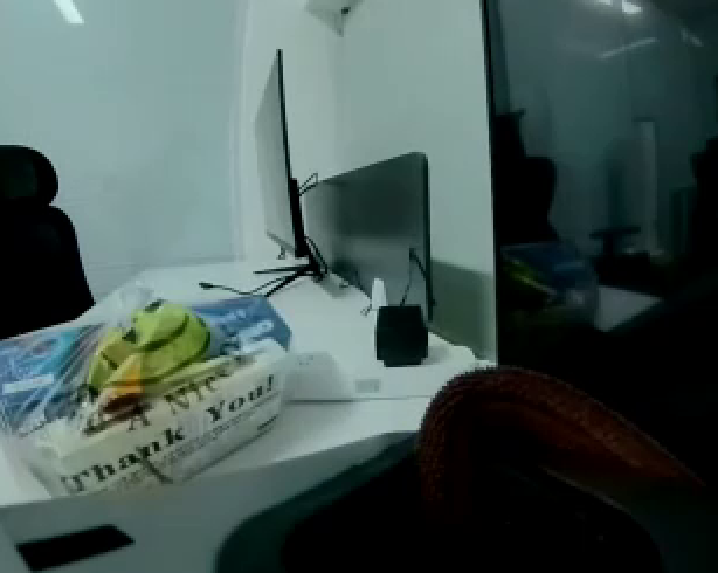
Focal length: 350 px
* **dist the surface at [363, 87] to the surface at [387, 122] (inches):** 10
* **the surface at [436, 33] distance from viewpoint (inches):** 27
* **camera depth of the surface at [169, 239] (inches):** 51
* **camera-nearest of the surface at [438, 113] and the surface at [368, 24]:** surface at [438, 113]
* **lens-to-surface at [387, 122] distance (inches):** 38
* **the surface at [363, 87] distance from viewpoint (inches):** 43
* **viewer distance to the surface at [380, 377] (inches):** 13
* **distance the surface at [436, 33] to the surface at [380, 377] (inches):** 30
